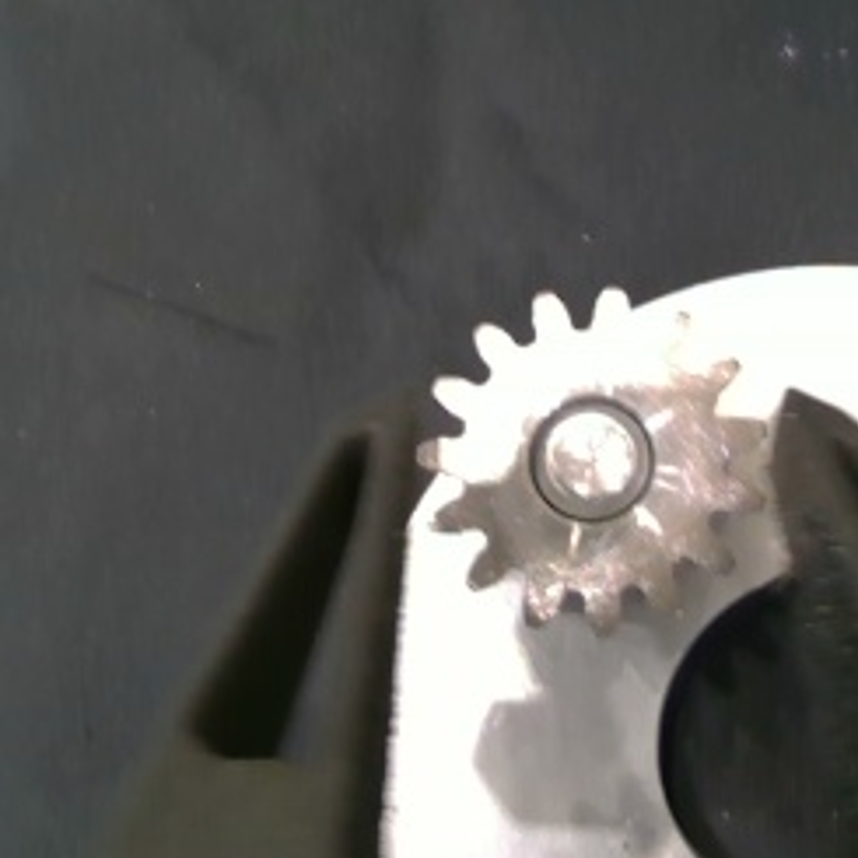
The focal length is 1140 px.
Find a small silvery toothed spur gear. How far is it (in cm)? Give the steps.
Location: (604, 460)
Edge pixels: (457, 531), (724, 390)
Apparent size = √((724 - 457)² + (531 - 390)²) = 302 px
Real size ≈ 3.3 cm
Depth = focal length × real size / apparent size = 1140 × 3.3 / 302 = 12.5 cm
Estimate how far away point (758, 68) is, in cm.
17.4
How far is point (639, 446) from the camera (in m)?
0.123
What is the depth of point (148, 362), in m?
0.175
